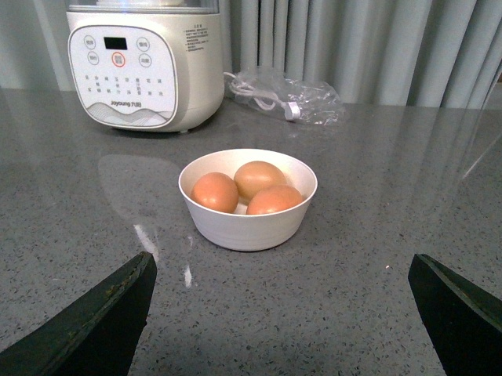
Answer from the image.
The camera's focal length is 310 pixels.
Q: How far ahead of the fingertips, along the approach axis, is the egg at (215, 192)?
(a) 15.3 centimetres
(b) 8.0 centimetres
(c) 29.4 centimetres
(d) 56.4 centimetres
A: a
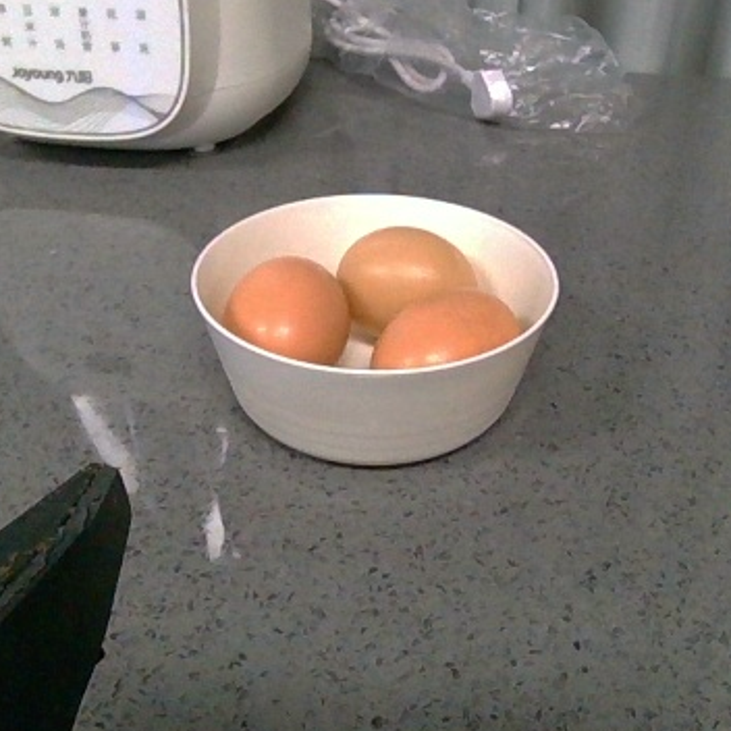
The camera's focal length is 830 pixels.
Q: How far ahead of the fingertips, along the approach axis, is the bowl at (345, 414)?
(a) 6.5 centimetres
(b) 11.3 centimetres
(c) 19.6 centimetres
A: b
